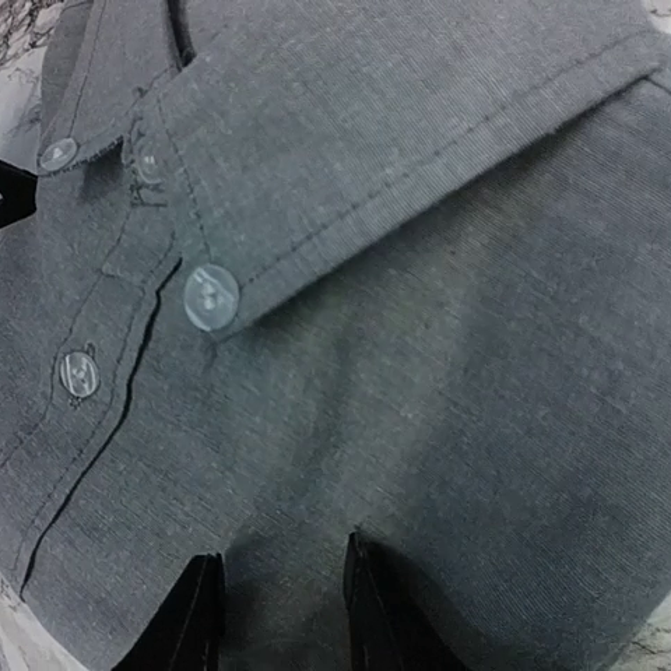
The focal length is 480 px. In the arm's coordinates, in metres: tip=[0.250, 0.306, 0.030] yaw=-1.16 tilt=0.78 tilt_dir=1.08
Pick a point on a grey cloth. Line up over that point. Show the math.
Grey cloth: at (506, 336)
Going straight down, the gripper lands at: (285, 573)
Error right in the picture ~ 0.046 m
Error up in the picture ~ 0.048 m
Picture right, in the arm's axes = (cos(yaw), sin(yaw)) = (cos(-1.16), sin(-1.16)) = (0.399, -0.917)
Picture up, in the arm's axes = (-sin(yaw), cos(yaw)) = (0.917, 0.399)
Move = error right * picture right + error up * picture up = 0.046 * (0.399, -0.917) + 0.048 * (0.917, 0.399) = (0.062, -0.023) m
Target = tip + move = (0.250, 0.306) + (0.062, -0.023) = (0.312, 0.283) m
Length of the move = sqrt(0.062**2 + (-0.023)**2) = 0.066 m
Already lined up (within 0.02 m)? 0.066 >= 0.02, so no
